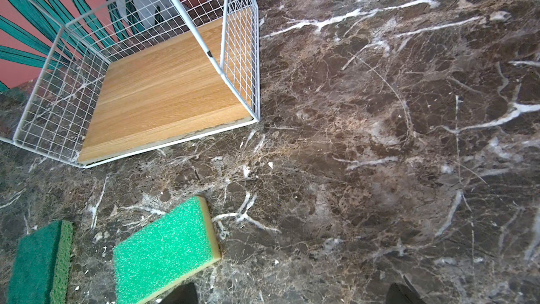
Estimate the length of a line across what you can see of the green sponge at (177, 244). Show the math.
True span: about 12.0 cm
Edge pixels: (116, 281), (212, 224)
Span in the image = sqrt((212 - 116)^2 + (281 - 224)^2) = 112 px
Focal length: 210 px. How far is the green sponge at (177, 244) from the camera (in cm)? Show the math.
Distance from the camera = focal length * true span / span in the image = 210 * 12.0 / 112 = 22.5 cm
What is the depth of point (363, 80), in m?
0.244
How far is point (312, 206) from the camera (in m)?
0.216
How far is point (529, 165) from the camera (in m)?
0.174
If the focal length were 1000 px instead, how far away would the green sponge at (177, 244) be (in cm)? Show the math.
Distance from the camera = focal length * true span / span in the image = 1000 * 12.0 / 112 = 107.1 cm
